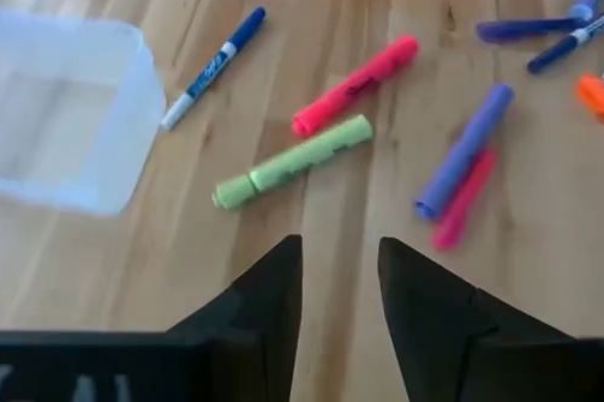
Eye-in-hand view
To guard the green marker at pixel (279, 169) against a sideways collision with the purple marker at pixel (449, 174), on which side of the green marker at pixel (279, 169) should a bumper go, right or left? right
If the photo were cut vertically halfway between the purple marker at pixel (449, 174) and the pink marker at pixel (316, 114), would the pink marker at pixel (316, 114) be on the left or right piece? left
